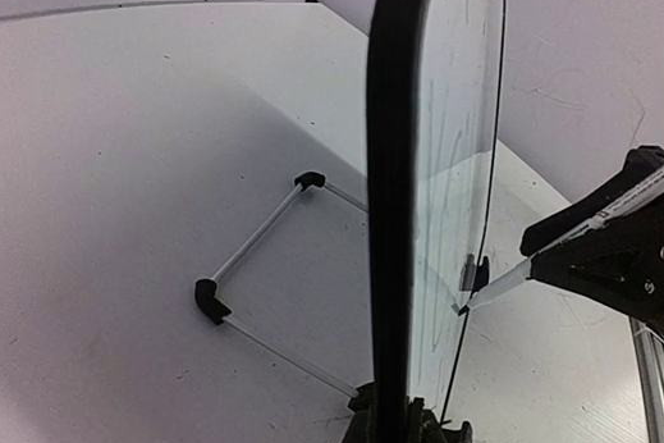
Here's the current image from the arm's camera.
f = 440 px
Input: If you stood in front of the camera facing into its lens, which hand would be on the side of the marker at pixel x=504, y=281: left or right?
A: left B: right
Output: A
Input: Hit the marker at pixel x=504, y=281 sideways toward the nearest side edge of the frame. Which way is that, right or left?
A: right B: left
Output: A
